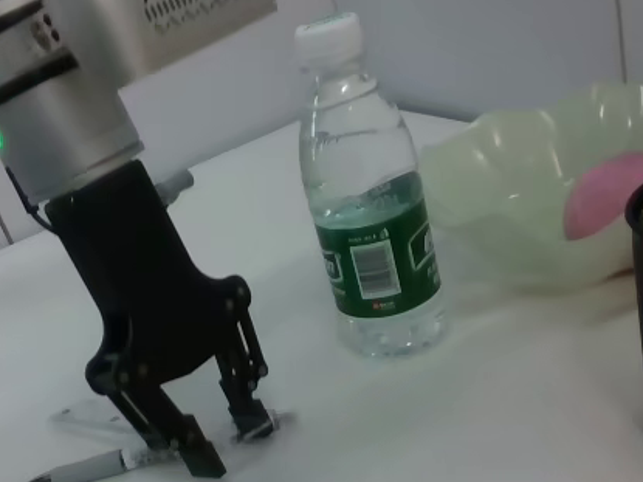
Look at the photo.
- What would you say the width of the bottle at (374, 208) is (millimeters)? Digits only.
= 58
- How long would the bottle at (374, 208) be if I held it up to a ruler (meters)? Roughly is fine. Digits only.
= 0.18
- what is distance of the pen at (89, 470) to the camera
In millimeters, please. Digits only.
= 493
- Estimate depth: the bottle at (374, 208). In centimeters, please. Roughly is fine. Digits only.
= 47
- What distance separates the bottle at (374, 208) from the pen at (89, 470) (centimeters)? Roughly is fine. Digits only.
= 20
